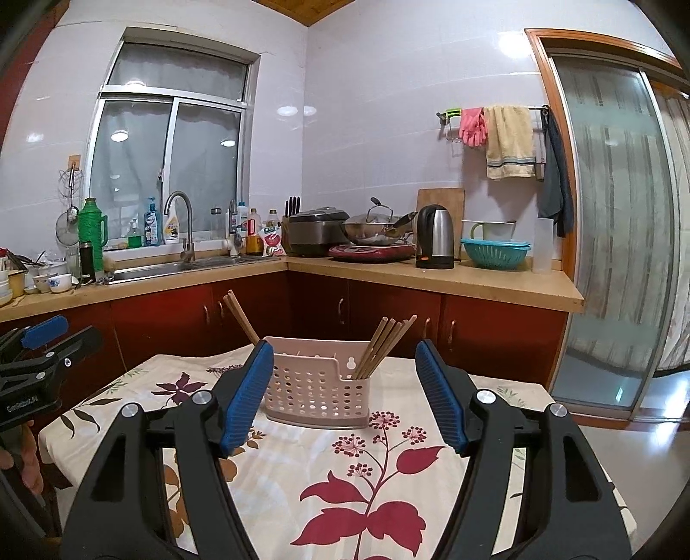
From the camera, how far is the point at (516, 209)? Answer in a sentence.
Along the camera's viewing axis, the point at (516, 209) is 1012 millimetres out.
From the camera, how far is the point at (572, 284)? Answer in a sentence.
Along the camera's viewing axis, the point at (572, 284) is 618 millimetres out.
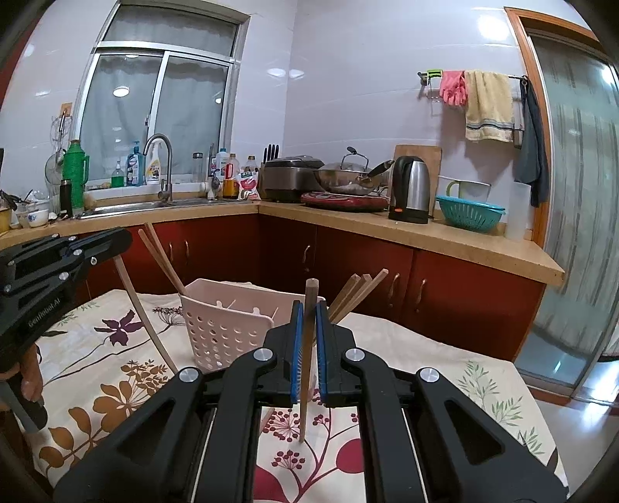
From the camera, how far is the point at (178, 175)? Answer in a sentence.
Along the camera's viewing axis, the point at (178, 175) is 1362 millimetres out.
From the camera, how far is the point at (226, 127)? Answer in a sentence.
Along the camera's viewing axis, the point at (226, 127) is 1464 millimetres out.
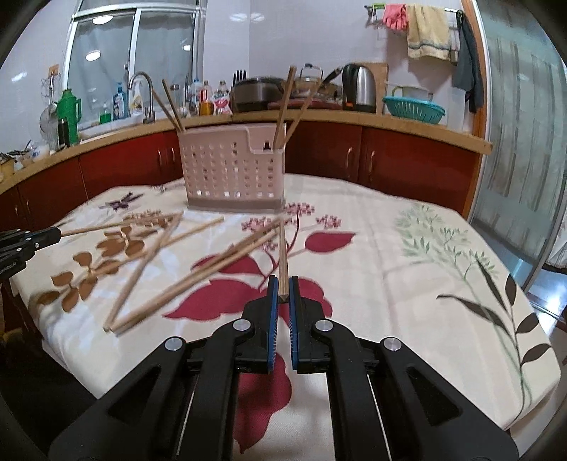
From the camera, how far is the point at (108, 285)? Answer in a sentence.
Along the camera's viewing axis, the point at (108, 285) is 199 millimetres out.
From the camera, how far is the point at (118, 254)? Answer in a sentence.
Along the camera's viewing axis, the point at (118, 254) is 256 millimetres out.
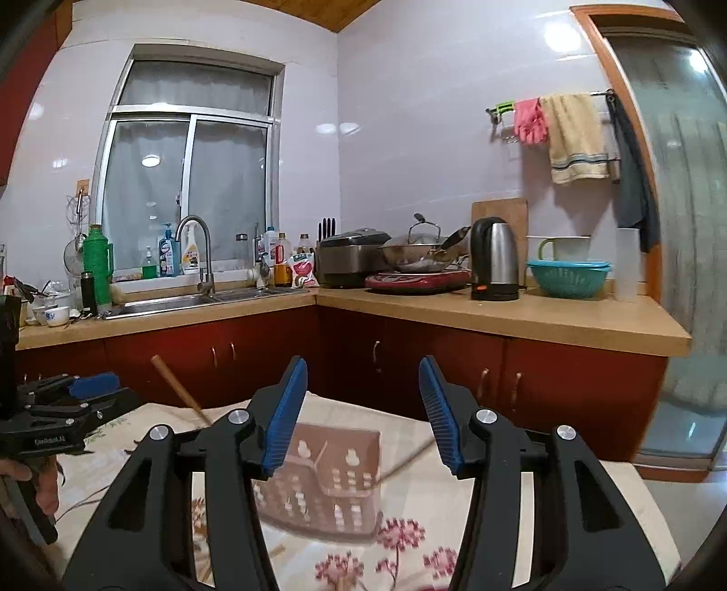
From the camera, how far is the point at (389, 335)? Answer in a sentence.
Along the camera's viewing axis, the point at (389, 335) is 798 millimetres out.
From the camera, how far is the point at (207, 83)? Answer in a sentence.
Along the camera's viewing axis, the point at (207, 83) is 1263 millimetres out.
